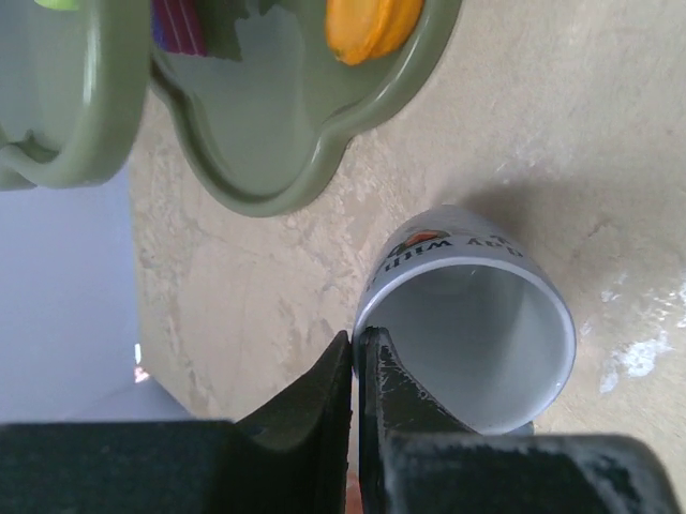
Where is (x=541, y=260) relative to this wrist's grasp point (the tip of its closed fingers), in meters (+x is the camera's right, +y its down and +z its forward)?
(0.085, -0.025, 0.057)

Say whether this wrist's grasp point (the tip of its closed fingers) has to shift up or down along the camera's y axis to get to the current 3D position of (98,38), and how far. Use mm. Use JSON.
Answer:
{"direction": "up", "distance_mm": 87}

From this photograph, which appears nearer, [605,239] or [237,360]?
[605,239]

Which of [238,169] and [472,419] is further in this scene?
[238,169]

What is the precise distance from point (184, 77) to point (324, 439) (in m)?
0.340

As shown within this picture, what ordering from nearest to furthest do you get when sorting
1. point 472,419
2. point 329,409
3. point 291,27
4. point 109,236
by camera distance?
1. point 329,409
2. point 472,419
3. point 291,27
4. point 109,236

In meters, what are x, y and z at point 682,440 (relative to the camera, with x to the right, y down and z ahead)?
(0.145, 0.079, 0.182)

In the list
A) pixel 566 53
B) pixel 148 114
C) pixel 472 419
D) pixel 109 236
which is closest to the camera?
pixel 472 419

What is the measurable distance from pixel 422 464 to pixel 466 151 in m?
0.205

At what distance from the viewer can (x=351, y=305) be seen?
0.298 m

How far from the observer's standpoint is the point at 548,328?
144mm

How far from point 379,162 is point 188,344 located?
30.2 cm

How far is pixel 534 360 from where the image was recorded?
0.151 metres

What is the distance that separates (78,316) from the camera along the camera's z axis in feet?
1.691

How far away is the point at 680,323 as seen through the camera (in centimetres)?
17.2

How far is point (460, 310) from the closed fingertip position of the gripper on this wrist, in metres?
0.063

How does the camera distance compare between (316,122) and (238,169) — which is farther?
(238,169)

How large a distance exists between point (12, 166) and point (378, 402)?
19.4cm

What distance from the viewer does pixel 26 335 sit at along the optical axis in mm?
486

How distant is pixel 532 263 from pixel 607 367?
99 millimetres

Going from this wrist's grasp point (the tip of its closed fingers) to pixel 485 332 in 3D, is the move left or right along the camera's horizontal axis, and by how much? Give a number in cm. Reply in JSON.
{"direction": "right", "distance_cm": 5.0}

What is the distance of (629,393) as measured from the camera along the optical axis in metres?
0.192

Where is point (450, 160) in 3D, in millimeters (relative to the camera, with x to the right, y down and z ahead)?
(54, -48, 224)

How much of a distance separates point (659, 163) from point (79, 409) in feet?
2.039

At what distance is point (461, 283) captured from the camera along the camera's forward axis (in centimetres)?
20.0

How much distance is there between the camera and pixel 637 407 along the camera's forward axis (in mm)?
191

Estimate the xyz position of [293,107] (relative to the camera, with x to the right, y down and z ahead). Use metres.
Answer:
(-0.029, -0.090, 0.282)
